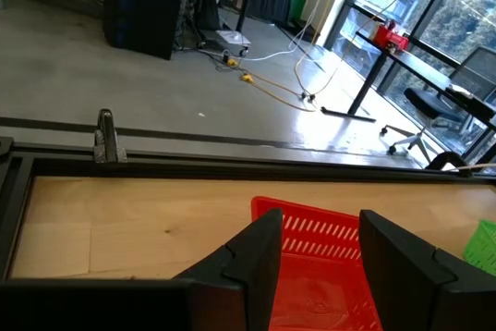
Question: Gripper needs to go left or right to reach the red basket at <322, 296>?
Answer: right

Question: how far in front of the tool tip is the red basket at <322, 296>, along the approach
In metres, please.
Answer: approx. 0.122 m

Question: In this wrist-cam shot, is the green basket at <495, 237> on the left or the right side of the fingers?
Answer: right

Question: Vertical misalignment, gripper frame, to the red basket at <322, 296>: how much and which way? In metres, please.
Answer: 0.148 m down

Question: As the gripper's camera sees it, which way, up or down, to aim at the green basket at <495, 237>?
Answer: down

Question: After a 0.1 m push forward along its pointing axis, is the end effector still shy of the green basket at <495, 237>?
Answer: yep

